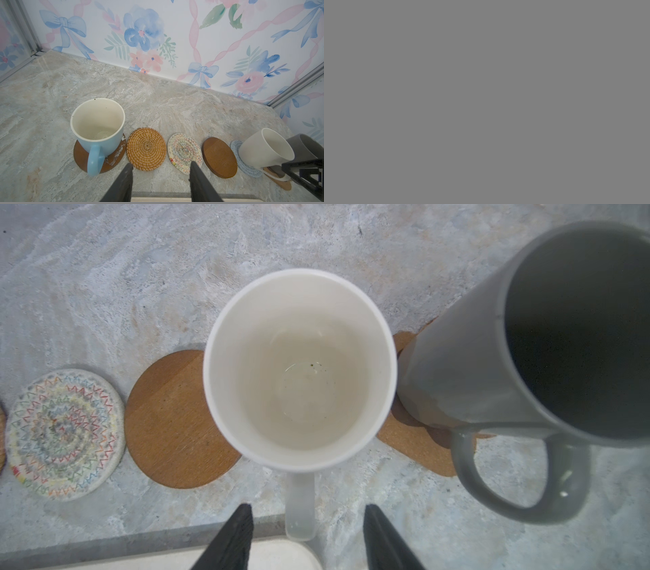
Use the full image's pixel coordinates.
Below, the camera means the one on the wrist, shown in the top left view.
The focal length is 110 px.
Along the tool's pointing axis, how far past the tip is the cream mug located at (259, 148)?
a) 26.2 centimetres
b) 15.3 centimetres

b

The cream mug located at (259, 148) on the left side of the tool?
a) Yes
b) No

b

